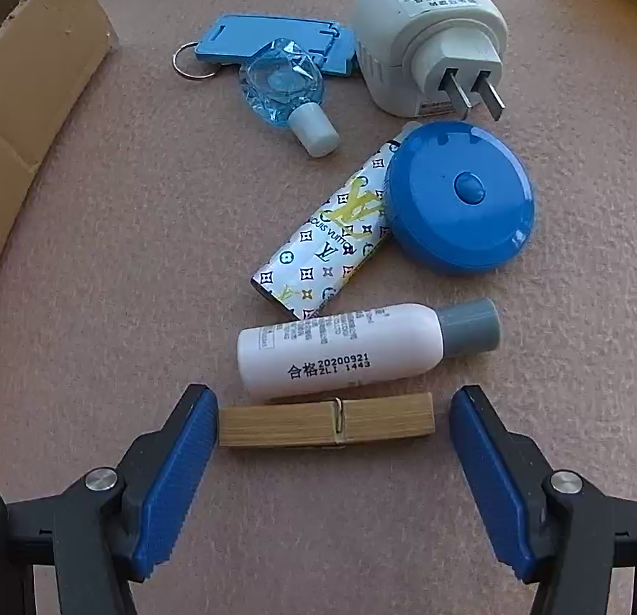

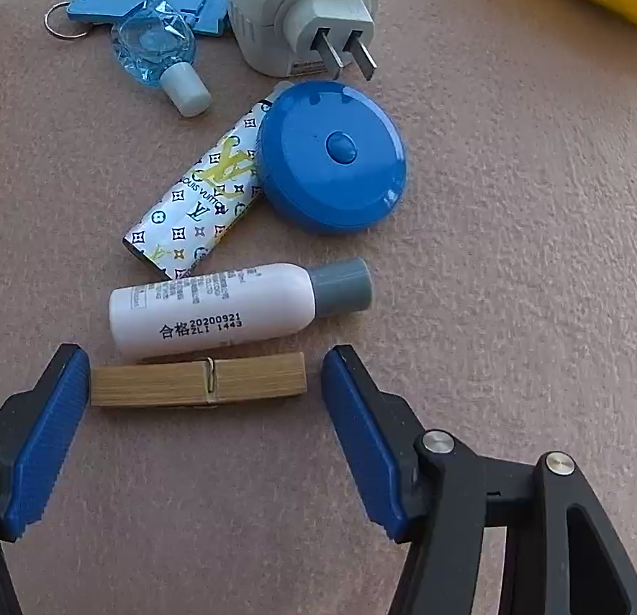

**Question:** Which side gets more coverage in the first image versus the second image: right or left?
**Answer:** left

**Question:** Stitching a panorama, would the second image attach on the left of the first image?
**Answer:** no

